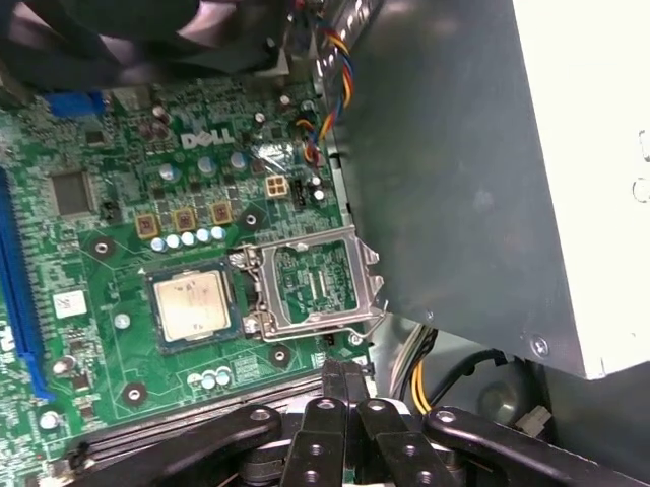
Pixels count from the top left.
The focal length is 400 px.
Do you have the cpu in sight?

Yes

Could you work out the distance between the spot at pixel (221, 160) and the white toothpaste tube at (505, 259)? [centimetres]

I can't spot any white toothpaste tube.

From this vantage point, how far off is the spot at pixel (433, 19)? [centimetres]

12.1 cm

